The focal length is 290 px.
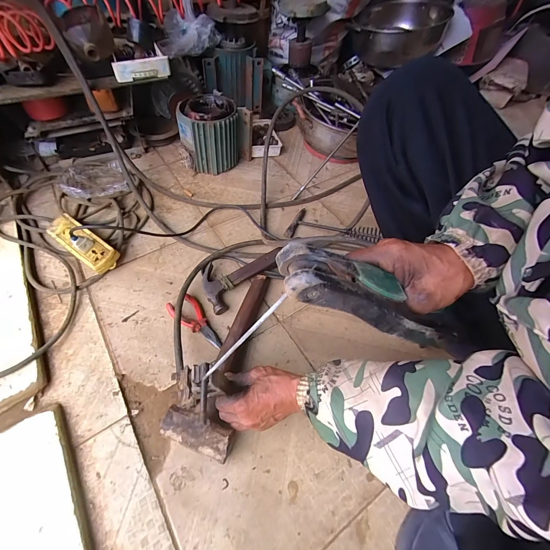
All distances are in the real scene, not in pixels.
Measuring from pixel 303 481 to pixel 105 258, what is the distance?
53.2 centimetres

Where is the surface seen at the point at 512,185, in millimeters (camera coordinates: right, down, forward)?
(224, -87, 279)

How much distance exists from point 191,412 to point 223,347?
11.3 cm

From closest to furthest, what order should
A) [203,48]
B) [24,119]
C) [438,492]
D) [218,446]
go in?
1. [438,492]
2. [218,446]
3. [24,119]
4. [203,48]

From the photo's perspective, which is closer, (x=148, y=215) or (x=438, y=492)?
(x=438, y=492)

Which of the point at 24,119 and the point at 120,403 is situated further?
the point at 24,119

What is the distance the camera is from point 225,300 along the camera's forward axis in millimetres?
585

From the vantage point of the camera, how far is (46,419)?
441mm

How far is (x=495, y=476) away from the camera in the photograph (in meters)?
0.22

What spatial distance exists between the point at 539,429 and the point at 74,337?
0.64 m

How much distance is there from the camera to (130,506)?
40.6 centimetres

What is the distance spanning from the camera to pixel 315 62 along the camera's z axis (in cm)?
104.2

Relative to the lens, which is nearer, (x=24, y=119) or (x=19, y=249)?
(x=19, y=249)

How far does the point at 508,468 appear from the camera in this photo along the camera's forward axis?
0.706 ft

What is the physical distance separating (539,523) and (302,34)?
1135mm

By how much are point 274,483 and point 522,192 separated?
0.47m

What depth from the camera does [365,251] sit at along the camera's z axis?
290 millimetres

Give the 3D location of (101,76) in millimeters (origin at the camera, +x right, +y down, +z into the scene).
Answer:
(-424, -484, 649)

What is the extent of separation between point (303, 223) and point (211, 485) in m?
0.54

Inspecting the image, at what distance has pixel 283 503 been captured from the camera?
1.396ft

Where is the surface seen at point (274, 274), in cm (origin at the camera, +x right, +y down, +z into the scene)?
(-0.3, -0.3, 61.7)

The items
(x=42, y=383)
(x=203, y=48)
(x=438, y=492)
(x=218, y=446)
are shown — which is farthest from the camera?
(x=203, y=48)

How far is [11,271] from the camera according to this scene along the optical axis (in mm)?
572
